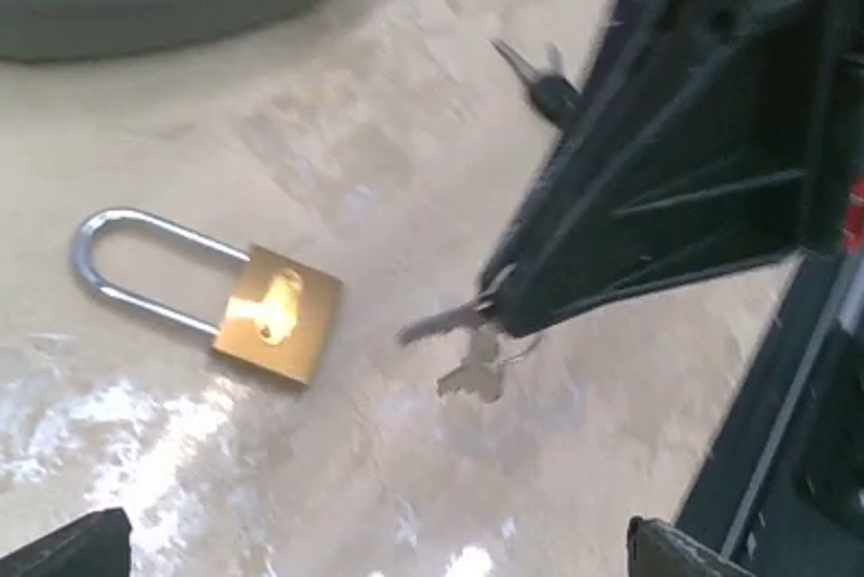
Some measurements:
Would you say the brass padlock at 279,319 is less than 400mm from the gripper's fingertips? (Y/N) Y
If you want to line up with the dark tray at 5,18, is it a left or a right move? Left
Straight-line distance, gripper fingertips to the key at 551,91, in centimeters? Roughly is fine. About 42cm
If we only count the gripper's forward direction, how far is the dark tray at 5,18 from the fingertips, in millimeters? About 270mm
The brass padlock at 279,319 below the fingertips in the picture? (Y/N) N
